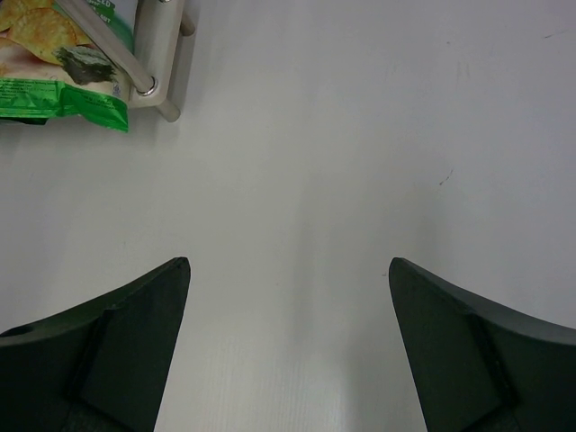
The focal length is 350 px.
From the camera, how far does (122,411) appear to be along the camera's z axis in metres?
0.091

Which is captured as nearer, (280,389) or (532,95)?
(280,389)

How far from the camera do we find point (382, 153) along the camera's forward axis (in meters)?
0.422

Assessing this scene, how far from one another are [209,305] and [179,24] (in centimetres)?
39.6

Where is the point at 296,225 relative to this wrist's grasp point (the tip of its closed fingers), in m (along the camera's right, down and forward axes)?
(0.008, -0.013, 0.269)

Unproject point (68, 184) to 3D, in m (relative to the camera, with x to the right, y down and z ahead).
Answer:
(-0.328, -0.052, 0.514)

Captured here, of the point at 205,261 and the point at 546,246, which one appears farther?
the point at 205,261

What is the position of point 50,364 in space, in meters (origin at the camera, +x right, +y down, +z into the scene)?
(-0.045, 0.027, 0.065)

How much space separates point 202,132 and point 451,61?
339mm

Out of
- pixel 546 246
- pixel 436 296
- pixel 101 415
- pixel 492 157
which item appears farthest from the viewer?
pixel 492 157

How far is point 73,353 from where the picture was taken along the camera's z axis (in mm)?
71

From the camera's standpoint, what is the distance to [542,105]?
0.397m

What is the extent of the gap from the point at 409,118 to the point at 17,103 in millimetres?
469

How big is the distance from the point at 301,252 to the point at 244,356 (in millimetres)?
130

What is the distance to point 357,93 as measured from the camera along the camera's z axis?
0.455 meters

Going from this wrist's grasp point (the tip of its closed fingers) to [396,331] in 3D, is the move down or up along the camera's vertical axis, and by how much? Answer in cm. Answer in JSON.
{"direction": "down", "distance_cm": 9.5}

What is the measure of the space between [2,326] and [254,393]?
36.1cm

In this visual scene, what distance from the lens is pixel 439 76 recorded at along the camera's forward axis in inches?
17.18

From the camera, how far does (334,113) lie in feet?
1.486

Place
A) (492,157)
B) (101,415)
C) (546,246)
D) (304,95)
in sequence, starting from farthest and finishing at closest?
(304,95), (492,157), (546,246), (101,415)

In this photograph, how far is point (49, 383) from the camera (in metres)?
0.064

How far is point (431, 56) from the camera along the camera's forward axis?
0.448 m

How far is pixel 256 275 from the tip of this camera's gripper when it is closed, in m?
0.267

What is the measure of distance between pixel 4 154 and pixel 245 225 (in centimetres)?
44.3

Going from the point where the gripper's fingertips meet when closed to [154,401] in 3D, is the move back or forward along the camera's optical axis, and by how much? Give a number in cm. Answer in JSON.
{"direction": "back", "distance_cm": 3.7}

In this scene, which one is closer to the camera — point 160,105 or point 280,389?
point 280,389

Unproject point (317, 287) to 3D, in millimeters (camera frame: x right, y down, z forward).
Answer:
(28, 75, 390)
